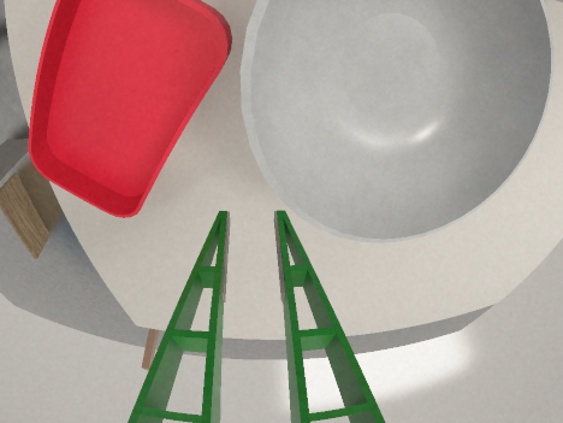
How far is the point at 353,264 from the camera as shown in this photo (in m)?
0.227

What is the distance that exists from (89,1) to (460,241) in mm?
337

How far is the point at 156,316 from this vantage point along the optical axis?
297 mm

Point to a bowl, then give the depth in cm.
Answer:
(395, 69), 10.7 cm

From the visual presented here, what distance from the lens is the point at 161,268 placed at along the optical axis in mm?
215

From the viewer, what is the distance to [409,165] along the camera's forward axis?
134 mm

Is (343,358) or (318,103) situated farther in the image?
(318,103)

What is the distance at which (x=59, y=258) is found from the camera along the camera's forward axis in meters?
1.670

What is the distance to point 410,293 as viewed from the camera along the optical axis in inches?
11.50

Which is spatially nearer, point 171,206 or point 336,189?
point 336,189

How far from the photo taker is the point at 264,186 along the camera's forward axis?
0.515 ft

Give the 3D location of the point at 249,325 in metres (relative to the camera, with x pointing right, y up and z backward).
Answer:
(-0.038, -0.149, -0.317)

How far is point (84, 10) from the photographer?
7.0 centimetres

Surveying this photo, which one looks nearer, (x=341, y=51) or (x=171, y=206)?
(x=341, y=51)

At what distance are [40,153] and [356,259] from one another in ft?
0.829

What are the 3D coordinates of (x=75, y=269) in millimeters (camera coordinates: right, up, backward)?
(-1800, -569, -1779)

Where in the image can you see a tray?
(120,82)

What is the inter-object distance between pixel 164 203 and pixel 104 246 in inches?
3.62

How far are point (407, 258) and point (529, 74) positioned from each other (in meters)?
0.190
